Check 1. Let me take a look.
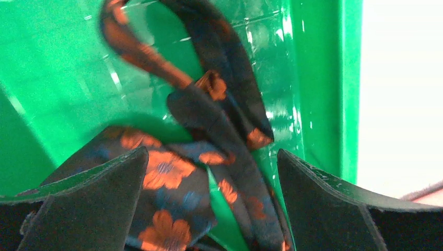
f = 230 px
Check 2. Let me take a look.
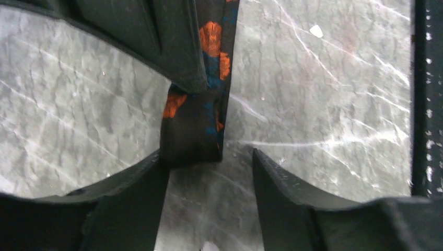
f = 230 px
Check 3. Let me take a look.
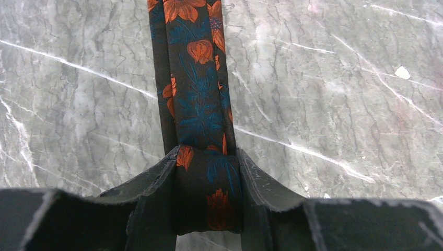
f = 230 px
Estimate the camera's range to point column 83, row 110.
17.0 cm
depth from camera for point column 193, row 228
11.6 cm
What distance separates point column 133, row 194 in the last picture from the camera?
7.4 cm
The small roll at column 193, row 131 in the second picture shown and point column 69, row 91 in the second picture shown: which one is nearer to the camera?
the small roll at column 193, row 131 in the second picture shown
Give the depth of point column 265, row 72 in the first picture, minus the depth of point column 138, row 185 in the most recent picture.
9.3 cm
